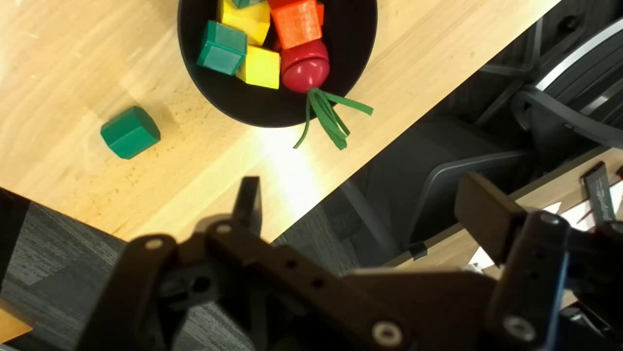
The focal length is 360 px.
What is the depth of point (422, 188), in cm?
110.3
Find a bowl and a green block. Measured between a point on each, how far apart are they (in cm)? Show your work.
Bowl: pixel (258, 108), depth ≈ 34.6 cm
Green block: pixel (130, 132), depth ≈ 33.5 cm
Offset across the image ≈ 12.1 cm
Depth offset = 34.6 − 33.5 = 1.1 cm
Total distance = √(offset across the image² + depth offset²) = √(12.1² + 1.1²) = 12.1 cm
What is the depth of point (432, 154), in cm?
119.0
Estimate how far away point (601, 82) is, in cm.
114.7
